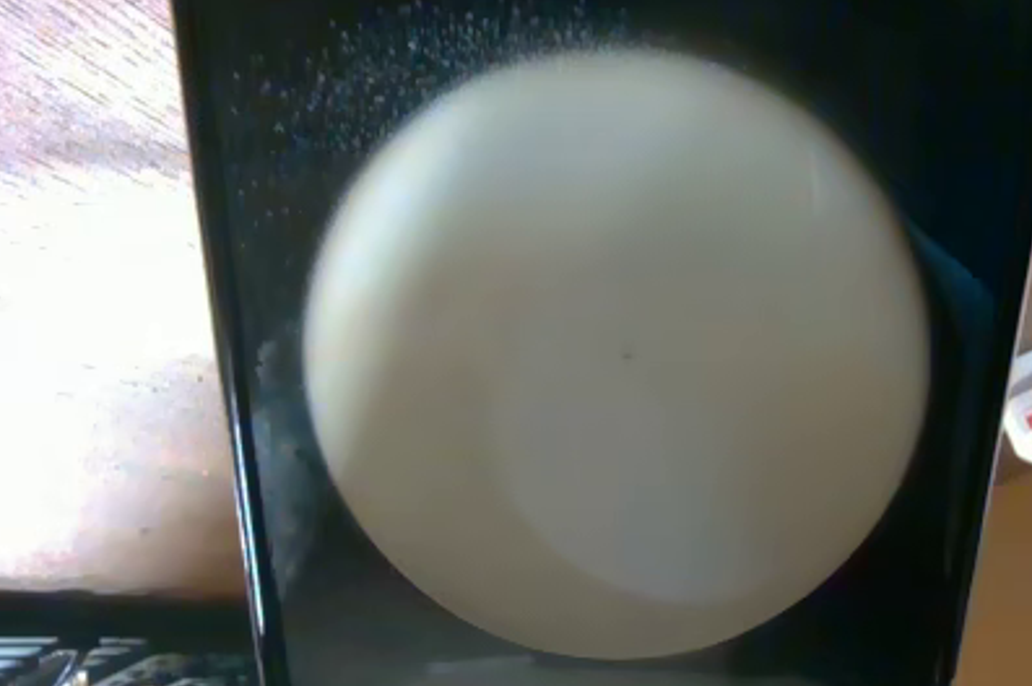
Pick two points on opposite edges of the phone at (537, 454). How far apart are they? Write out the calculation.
Actual size ≈ 7.1 cm
Opposite edges: (237, 454), (991, 454)
Apparent size = 991 - 237 = 754 px
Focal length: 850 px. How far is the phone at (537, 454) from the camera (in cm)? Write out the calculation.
Distance from the camera = focal length · actual size / apparent size = 850 · 7.1 / 754 = 8.0 cm
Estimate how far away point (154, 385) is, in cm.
27.4
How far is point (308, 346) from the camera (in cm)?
7.5
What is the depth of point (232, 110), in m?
0.07
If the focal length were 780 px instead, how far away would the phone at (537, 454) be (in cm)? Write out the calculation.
Distance from the camera = focal length · actual size / apparent size = 780 · 7.1 / 754 = 7.3 cm
